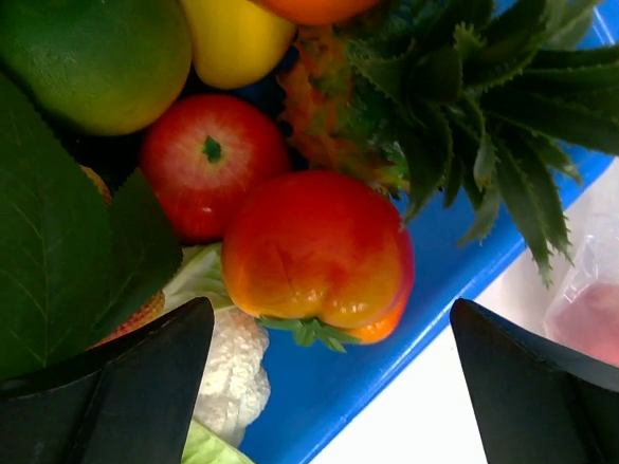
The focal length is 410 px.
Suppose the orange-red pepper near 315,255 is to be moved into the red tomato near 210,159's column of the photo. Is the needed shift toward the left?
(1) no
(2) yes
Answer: 2
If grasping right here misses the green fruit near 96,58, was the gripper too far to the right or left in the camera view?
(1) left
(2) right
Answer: 2
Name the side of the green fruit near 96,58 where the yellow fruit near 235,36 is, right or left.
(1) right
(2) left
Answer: 1
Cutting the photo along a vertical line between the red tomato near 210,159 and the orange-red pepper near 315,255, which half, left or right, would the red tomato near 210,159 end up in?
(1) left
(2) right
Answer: 1
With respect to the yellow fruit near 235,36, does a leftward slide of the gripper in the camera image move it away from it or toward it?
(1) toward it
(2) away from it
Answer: 1
